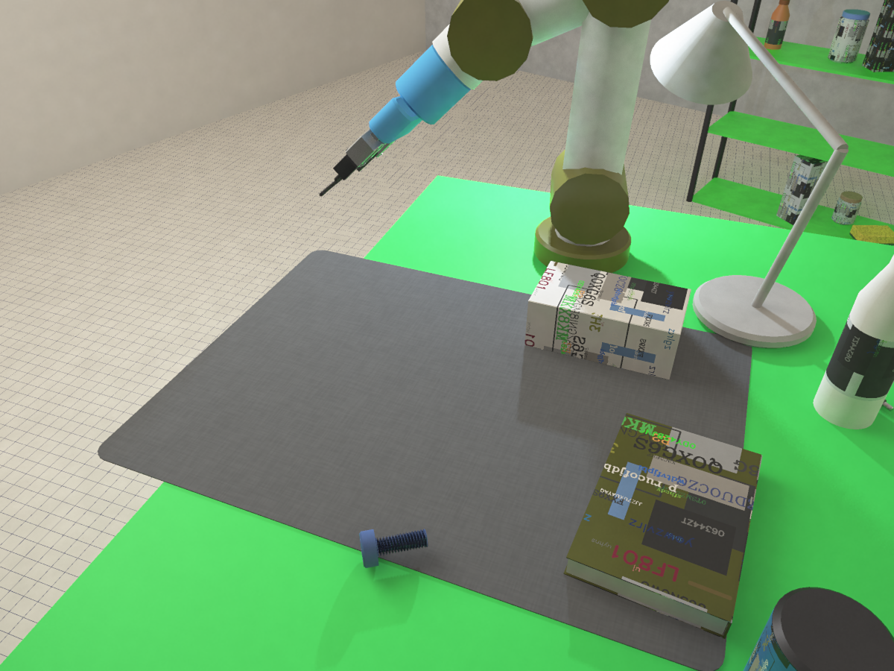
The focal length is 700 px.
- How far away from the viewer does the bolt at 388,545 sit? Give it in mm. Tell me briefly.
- That's 594 mm.
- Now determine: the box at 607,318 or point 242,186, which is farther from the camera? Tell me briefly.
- Point 242,186.
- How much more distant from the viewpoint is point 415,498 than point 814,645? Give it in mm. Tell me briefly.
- Close to 230 mm.
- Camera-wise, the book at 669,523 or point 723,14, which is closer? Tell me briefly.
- The nearer one is the book at 669,523.
